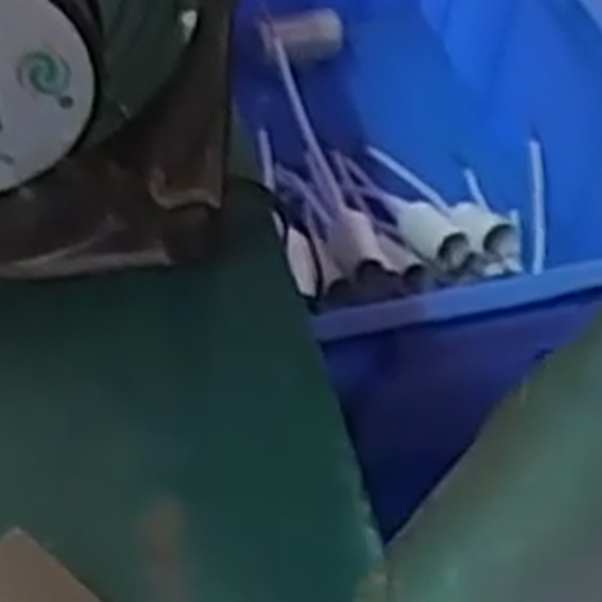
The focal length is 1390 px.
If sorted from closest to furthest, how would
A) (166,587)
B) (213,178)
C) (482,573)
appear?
(482,573)
(166,587)
(213,178)

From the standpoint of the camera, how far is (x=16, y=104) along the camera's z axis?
289 millimetres

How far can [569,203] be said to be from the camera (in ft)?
3.147

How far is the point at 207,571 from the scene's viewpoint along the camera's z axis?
28.2 centimetres

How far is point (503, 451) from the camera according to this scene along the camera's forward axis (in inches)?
7.41

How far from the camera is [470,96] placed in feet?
3.801

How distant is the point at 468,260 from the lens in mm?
929

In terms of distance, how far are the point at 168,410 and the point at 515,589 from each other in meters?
0.145

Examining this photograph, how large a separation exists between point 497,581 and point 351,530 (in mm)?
114

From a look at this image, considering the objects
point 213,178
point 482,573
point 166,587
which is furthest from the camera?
point 213,178

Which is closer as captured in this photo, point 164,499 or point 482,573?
point 482,573

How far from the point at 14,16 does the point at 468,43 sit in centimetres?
93.3

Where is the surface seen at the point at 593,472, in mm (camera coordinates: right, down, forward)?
(37, 22, 182)

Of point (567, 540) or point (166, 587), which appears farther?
point (166, 587)

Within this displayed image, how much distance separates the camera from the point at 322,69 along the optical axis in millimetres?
1183

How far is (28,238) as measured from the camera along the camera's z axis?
0.336 metres

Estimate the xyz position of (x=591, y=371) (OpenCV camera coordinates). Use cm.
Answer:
(3.9, 1.0, 19.1)

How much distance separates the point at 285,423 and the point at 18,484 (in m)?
0.061

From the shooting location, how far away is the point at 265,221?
34.6 cm

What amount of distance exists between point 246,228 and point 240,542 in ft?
0.290

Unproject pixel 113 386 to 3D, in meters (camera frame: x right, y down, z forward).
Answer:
(-0.043, 0.019, 0.315)

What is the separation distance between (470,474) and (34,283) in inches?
6.54
